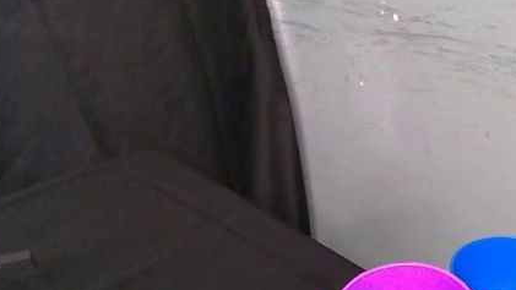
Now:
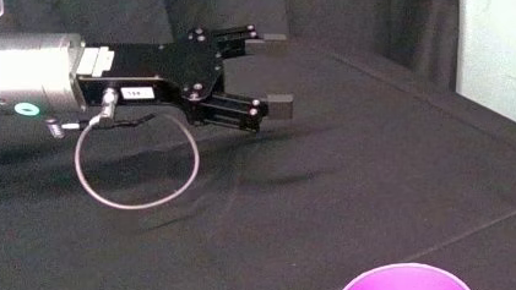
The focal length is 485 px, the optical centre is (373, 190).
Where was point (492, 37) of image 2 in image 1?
[325, 121]
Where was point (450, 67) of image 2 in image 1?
[291, 153]
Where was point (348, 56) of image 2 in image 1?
[166, 180]
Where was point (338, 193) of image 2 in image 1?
out of view
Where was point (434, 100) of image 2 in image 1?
[254, 236]
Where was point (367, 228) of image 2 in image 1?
out of view
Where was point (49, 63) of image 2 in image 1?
out of view
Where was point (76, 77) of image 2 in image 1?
out of view
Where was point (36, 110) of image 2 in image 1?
out of view
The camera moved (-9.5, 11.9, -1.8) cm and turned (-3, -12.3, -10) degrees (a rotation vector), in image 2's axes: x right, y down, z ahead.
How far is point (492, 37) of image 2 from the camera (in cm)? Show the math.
Same point in image 1: (325, 121)
Lens distortion: small
With the camera's turn undone = (325, 121) rotated by (3, 12.3, 10) degrees = (444, 96)
Disparity in y = 96 - 37 = 59 px
Pixels from centre = 96 - 190 = -94 px
Depth = (focal length * move down - pixels from centre * move ahead) / disparity = (485 * 11.9 - (-94) * (-1.8)) / 59 = (5771.5 - 169.2) / 59 = 5602.3 / 59 = 95.0 cm
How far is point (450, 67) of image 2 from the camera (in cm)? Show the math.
Same point in image 1: (291, 153)
Lens distortion: small
With the camera's turn undone = (291, 153) rotated by (3, 12.3, 10) degrees = (405, 123)
Disparity in y = 123 - 67 = 56 px
Pixels from centre = 123 - 190 = -67 px
Depth = (focal length * move down - pixels from centre * move ahead) / disparity = (485 * 11.9 - (-67) * (-1.8)) / 56 = (5771.5 - 120.6) / 56 = 5650.9 / 56 = 100.9 cm
